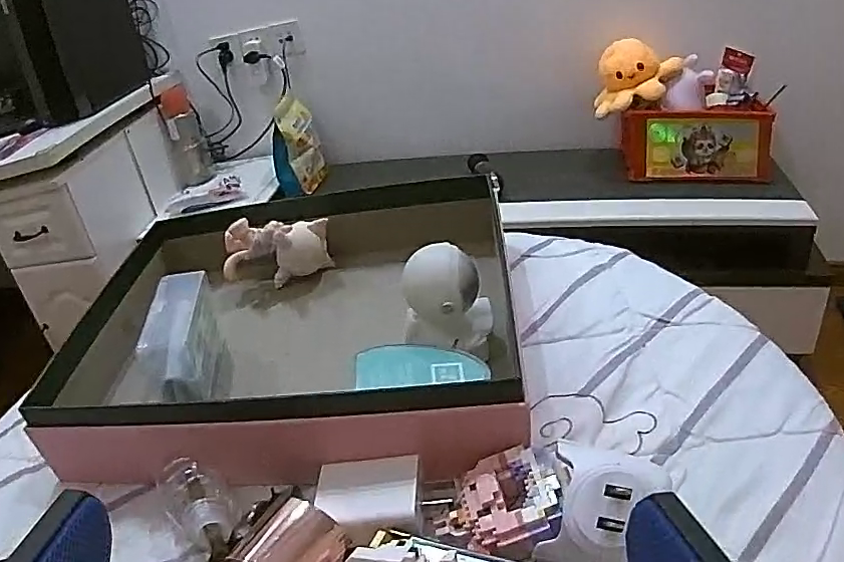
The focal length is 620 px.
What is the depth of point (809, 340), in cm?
109.1
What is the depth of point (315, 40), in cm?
138.5
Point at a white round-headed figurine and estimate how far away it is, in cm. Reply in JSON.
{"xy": [440, 280], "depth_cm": 33.0}
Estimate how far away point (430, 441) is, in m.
0.28
